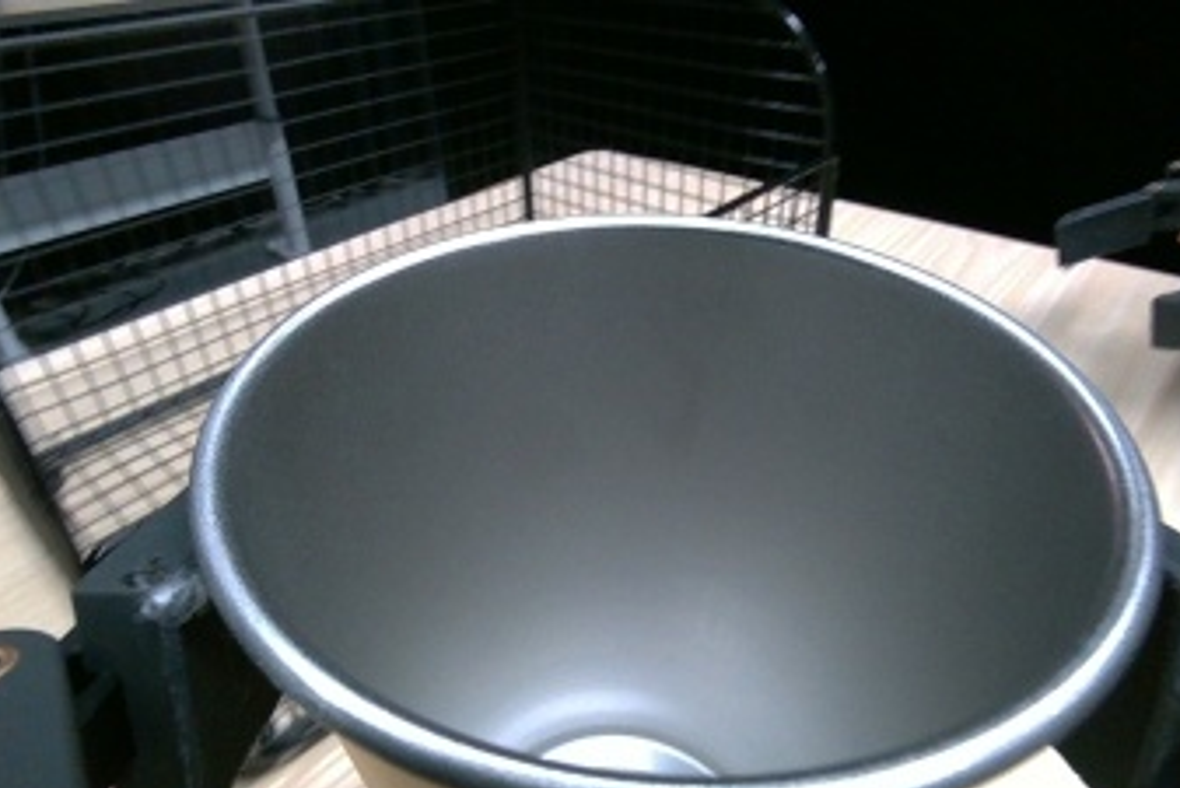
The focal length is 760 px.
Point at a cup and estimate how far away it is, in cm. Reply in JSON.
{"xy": [677, 492], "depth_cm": 11.4}
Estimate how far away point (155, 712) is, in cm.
6.6
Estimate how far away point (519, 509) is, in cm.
11.3
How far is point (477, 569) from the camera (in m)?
0.113
